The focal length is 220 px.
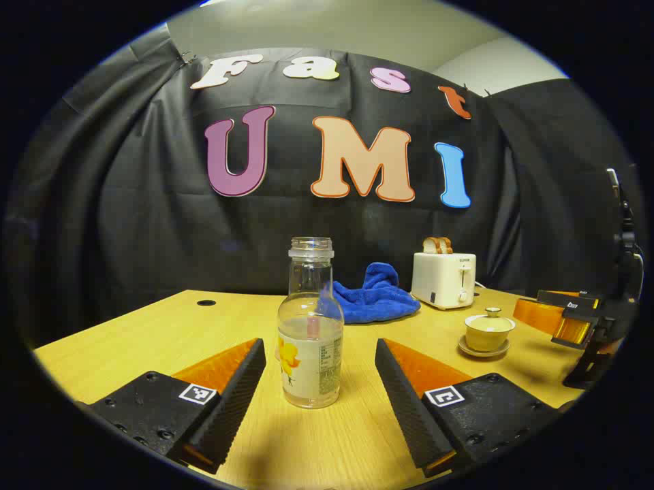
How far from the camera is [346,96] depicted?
0.61 metres

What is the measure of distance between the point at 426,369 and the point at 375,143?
2.347 ft

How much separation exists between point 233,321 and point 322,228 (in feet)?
1.23

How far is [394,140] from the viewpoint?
0.64 metres

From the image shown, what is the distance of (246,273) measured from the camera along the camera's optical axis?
613mm

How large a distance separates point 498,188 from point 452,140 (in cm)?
30.8

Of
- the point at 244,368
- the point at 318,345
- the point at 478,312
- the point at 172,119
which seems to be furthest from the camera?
the point at 172,119

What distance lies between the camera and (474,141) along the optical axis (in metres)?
0.69

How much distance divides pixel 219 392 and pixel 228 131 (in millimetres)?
777

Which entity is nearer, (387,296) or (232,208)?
(387,296)

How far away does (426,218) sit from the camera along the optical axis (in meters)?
0.67

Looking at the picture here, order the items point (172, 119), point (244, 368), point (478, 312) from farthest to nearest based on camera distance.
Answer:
point (172, 119)
point (478, 312)
point (244, 368)

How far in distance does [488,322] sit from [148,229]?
0.92 metres

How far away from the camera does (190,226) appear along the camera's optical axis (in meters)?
0.59

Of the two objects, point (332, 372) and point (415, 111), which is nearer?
point (332, 372)

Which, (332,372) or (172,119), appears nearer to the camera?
(332,372)

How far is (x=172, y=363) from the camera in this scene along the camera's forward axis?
0.648ft

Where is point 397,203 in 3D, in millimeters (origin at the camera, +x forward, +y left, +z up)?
(654, -223, 149)

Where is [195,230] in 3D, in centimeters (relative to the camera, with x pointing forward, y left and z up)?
(58.9, 40.7, 5.4)

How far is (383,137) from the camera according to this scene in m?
0.64

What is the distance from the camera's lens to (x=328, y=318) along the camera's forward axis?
0.532 ft

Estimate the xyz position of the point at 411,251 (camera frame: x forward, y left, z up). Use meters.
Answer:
(0.662, -0.273, -0.022)

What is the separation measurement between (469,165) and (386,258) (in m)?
0.56
